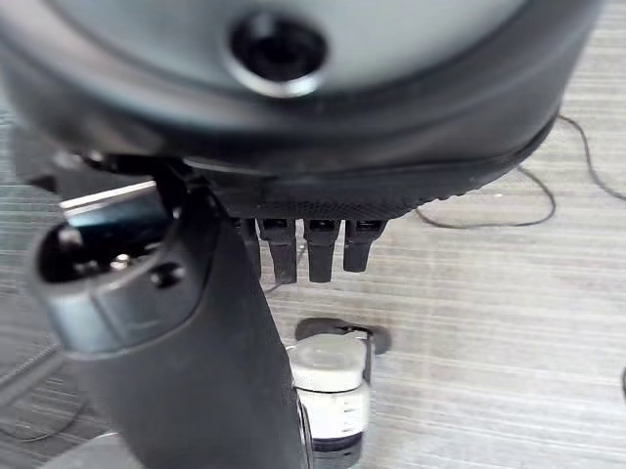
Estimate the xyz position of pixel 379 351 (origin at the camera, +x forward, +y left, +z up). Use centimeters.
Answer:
(58.7, -13.3, -21.3)

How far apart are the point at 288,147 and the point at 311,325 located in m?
0.621

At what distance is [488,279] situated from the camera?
56.6 centimetres

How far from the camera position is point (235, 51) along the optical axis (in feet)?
0.131

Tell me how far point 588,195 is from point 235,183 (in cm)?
71.5

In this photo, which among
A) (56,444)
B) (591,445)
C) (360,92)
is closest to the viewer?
(360,92)

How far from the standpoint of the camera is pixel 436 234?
0.598 meters

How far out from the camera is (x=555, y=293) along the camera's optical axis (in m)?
0.537

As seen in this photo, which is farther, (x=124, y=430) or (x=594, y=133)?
(x=594, y=133)

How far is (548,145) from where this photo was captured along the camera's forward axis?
1.864ft

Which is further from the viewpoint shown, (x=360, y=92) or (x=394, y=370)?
(x=394, y=370)

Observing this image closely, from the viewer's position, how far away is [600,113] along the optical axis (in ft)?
1.805

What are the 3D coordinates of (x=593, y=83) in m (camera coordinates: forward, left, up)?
(0.557, -0.540, 0.310)

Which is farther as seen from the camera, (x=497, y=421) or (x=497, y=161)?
(x=497, y=421)

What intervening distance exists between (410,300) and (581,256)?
0.310m

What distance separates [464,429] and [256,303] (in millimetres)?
654

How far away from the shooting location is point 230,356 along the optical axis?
6.0cm

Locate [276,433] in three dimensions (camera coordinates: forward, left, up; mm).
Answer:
(77, 9, -49)

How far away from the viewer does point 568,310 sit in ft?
1.736

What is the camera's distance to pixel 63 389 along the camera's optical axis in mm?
823

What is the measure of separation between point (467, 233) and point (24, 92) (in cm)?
64.4

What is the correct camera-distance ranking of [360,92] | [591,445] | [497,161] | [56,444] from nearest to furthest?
[360,92] → [497,161] → [591,445] → [56,444]

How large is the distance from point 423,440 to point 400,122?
0.683 m
